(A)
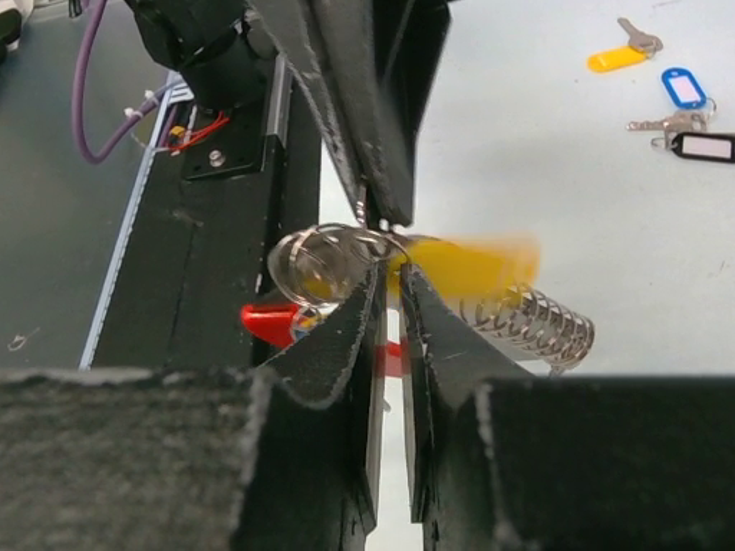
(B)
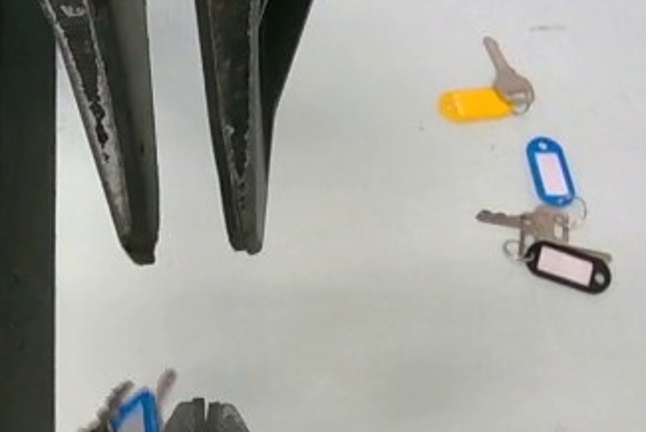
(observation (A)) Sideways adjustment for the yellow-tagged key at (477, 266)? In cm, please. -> 2.5 centimetres to the right, roughly.
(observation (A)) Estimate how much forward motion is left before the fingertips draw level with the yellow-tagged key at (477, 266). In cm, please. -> Looks like 1.3 centimetres.
